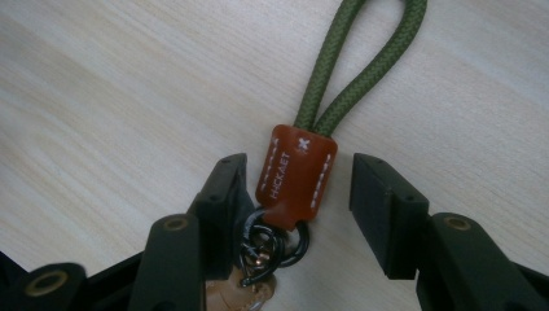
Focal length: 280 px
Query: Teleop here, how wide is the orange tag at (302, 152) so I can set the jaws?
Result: 2.5 cm
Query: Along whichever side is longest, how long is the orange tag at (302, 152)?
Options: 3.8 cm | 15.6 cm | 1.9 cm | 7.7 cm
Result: 3.8 cm
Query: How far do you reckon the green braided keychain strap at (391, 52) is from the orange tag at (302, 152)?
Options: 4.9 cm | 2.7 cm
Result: 4.9 cm
